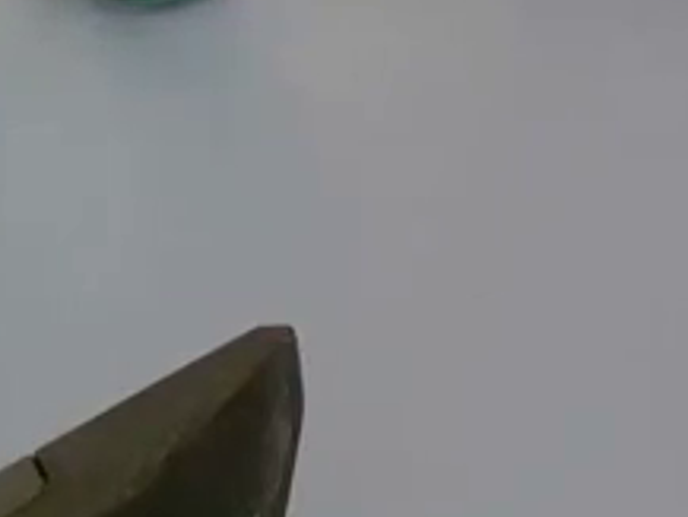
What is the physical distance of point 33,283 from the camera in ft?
1.211

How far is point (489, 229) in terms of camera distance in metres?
0.368

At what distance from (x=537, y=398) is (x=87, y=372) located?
0.457ft

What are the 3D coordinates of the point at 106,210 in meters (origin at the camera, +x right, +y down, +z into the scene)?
(-0.081, -0.017, 0.389)

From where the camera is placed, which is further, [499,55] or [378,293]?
[499,55]

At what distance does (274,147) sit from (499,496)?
169 mm

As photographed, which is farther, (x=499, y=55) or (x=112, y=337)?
(x=499, y=55)

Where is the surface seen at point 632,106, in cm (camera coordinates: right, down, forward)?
(11.8, -6.2, 40.6)

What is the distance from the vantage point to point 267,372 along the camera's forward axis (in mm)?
99

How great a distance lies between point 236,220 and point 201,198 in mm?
18

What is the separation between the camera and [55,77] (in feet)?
1.449

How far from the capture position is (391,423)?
0.319m

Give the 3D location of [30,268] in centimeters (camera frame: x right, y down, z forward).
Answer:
(-10.2, 0.3, 37.5)

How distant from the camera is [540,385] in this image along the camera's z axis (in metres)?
0.323

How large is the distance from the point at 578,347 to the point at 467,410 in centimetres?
4.3

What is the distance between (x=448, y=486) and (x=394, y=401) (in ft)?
0.112

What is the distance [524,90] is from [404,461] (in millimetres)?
176

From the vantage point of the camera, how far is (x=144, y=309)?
357mm

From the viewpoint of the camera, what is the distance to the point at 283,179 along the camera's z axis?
0.393 m

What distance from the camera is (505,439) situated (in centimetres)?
31.2
